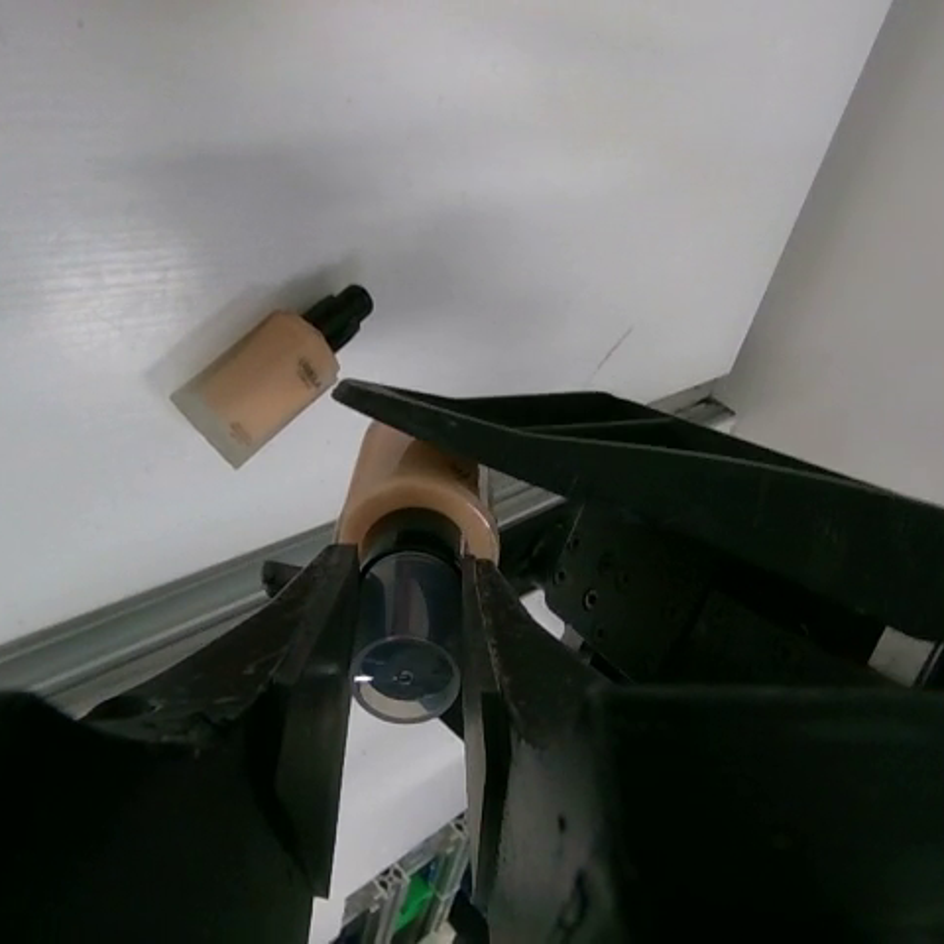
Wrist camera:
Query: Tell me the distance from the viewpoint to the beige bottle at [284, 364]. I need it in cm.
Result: Looks like 34.3 cm.
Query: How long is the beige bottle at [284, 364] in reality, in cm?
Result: It's about 9.9 cm long.
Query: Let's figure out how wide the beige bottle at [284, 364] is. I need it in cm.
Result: Somewhere near 4.1 cm.
